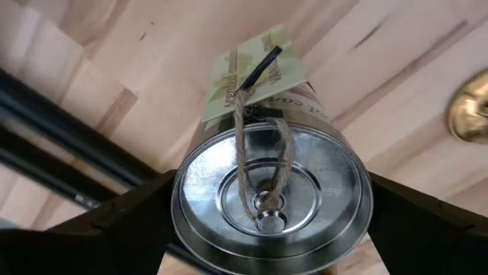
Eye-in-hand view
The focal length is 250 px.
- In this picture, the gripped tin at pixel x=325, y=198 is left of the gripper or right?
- right
